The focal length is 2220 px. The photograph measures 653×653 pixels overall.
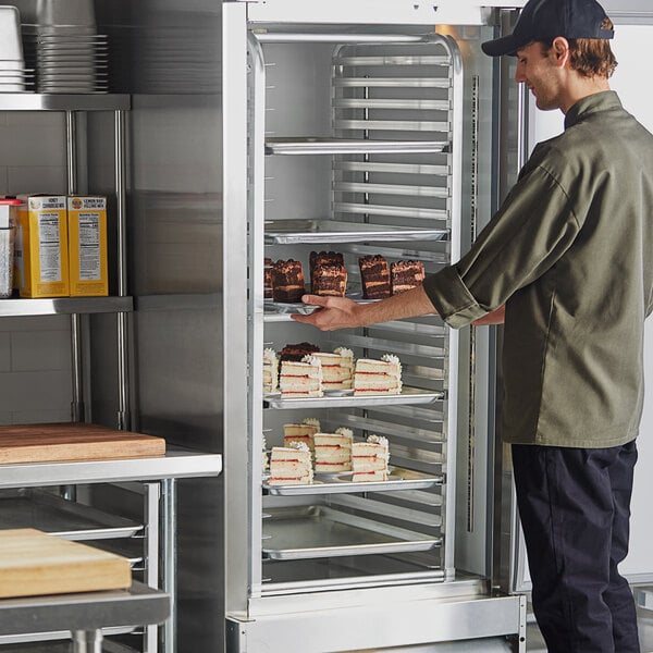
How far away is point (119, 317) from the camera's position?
23.0ft

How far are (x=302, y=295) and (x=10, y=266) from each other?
2.80 ft

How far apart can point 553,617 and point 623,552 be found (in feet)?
1.22

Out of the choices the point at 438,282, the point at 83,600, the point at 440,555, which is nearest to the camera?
the point at 83,600

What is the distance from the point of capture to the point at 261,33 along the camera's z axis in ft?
20.0

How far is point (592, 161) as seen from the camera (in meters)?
5.46

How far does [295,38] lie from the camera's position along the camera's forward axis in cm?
612

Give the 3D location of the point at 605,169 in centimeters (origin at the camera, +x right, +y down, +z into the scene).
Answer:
(69, -39, 546)

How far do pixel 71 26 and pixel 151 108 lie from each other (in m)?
0.35

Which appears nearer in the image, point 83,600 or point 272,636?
point 83,600

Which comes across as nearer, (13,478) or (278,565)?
(13,478)

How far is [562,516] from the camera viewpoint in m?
5.58

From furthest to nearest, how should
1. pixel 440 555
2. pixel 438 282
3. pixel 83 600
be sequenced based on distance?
pixel 440 555
pixel 438 282
pixel 83 600

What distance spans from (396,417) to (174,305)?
118 centimetres

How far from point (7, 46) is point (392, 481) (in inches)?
66.4

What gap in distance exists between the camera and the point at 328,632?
20.3ft

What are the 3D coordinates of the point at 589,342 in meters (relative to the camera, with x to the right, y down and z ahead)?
(0.66, 0.04, 5.58)

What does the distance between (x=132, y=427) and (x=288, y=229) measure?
799mm

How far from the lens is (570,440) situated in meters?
5.57

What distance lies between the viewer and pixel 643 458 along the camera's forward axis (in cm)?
667

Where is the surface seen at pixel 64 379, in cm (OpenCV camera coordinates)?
(-89, 18, 752)

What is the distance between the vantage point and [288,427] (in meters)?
7.00
